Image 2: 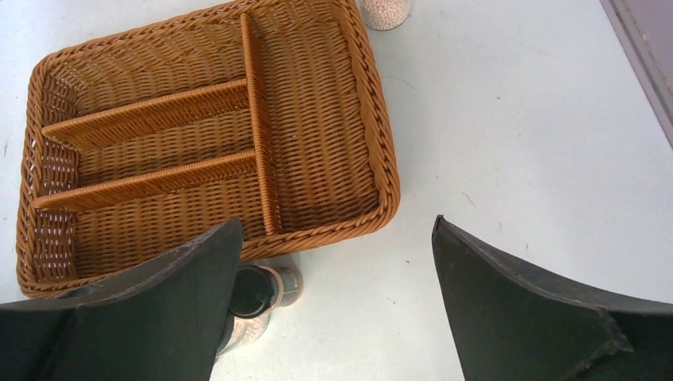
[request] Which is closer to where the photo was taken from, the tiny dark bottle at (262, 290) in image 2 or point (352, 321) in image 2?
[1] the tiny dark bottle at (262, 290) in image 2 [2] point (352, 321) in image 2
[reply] [1]
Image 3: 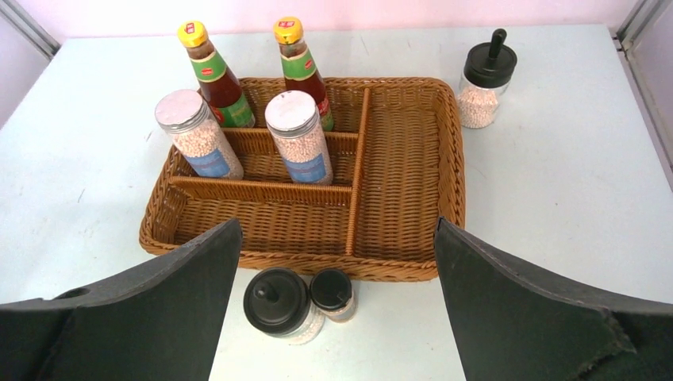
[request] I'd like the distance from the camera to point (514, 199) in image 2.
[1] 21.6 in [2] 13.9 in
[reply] [2]
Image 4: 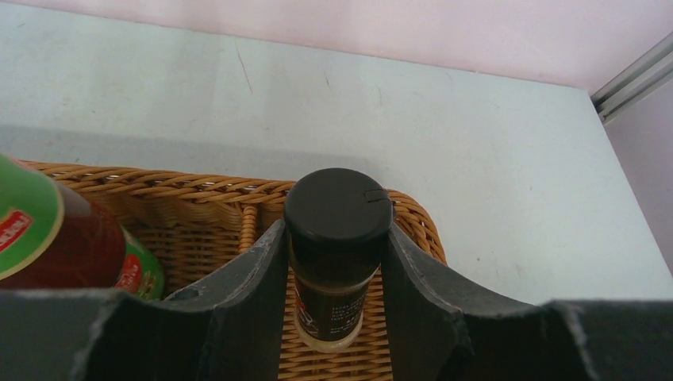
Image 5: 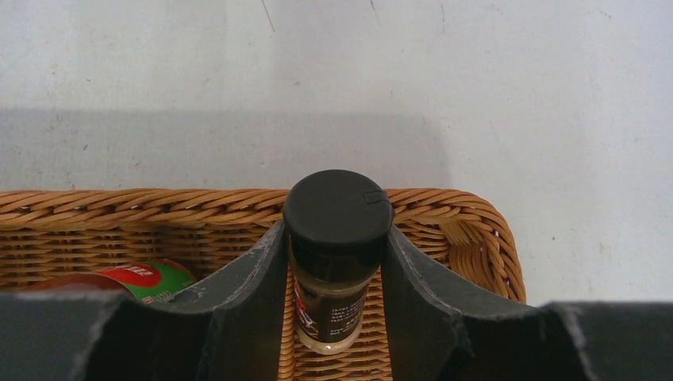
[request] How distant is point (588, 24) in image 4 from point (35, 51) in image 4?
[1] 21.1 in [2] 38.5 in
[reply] [1]
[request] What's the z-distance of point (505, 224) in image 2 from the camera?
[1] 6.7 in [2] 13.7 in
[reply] [2]
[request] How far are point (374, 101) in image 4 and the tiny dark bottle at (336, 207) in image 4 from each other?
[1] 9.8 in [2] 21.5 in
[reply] [1]
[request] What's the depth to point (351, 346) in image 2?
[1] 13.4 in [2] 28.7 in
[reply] [1]
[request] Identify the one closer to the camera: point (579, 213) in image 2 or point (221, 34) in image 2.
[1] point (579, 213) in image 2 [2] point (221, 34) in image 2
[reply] [1]
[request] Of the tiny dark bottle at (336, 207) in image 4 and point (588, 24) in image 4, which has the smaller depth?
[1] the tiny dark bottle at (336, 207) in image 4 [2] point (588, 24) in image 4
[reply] [1]
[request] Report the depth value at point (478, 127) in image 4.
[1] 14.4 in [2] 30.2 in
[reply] [1]
